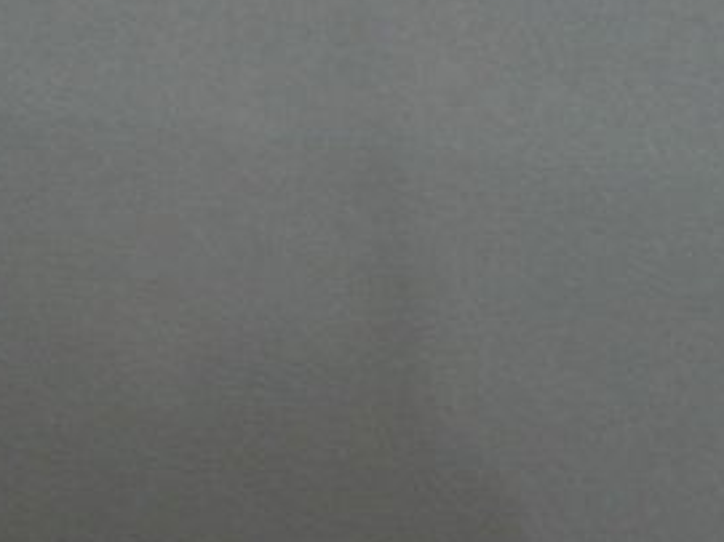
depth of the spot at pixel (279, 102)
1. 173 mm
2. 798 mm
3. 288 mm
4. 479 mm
1. 173 mm
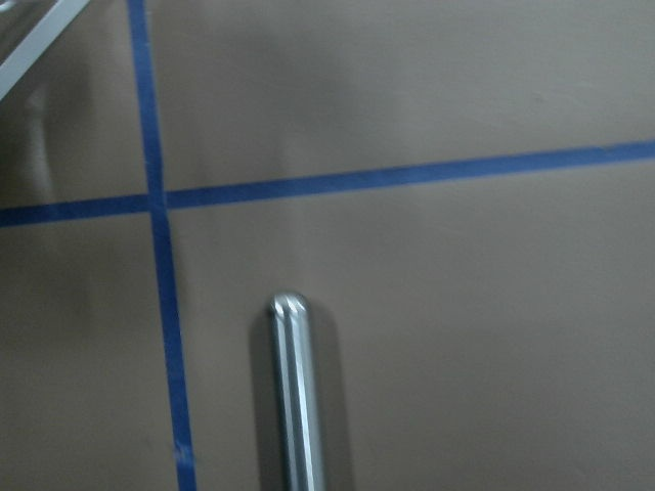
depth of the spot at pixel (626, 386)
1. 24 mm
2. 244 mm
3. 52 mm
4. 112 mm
2. 244 mm
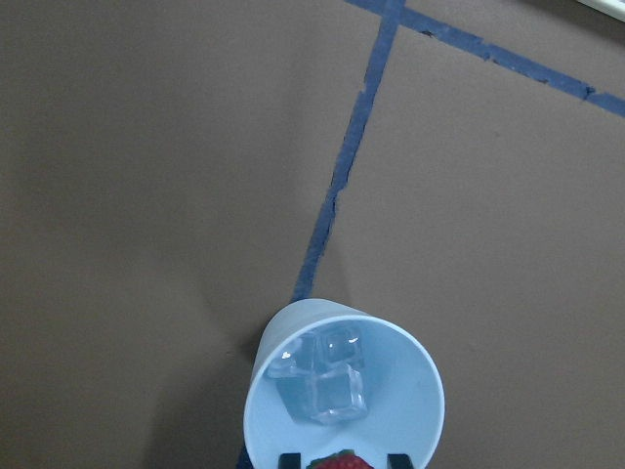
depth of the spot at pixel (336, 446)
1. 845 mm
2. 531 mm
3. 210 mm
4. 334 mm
3. 210 mm
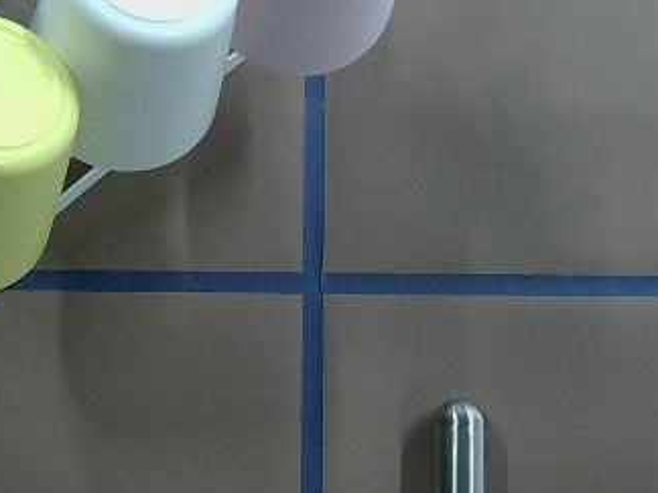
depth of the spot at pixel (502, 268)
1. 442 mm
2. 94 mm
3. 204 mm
1. 442 mm
